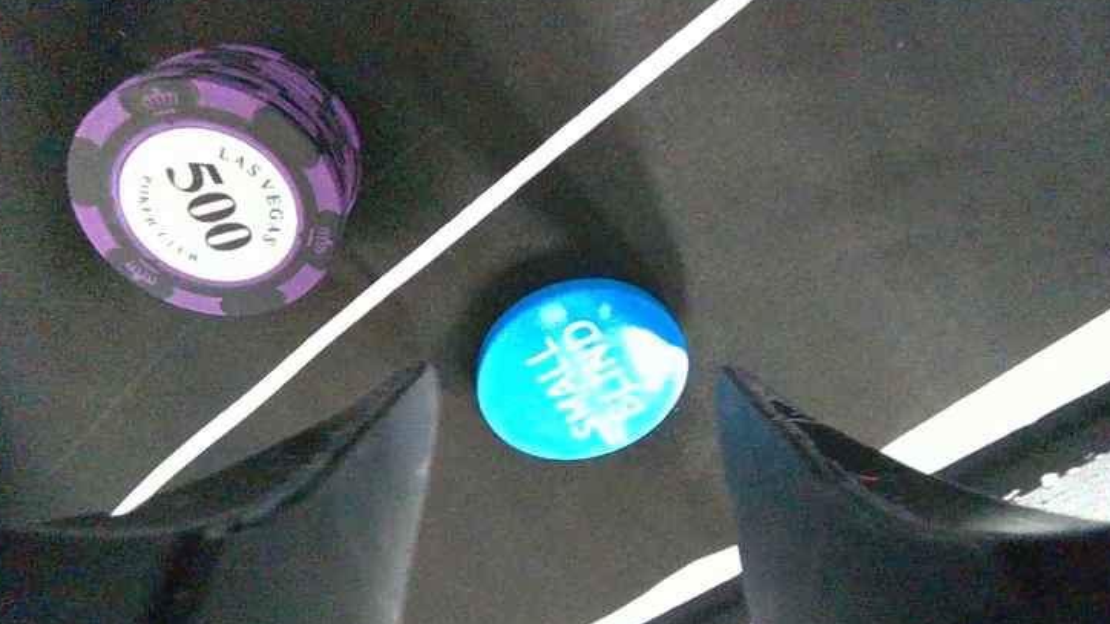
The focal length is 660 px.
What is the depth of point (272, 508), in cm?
7.2
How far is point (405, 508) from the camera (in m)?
0.121
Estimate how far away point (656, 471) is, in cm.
18.3
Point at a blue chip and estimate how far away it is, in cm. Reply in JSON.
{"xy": [584, 350], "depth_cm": 15.2}
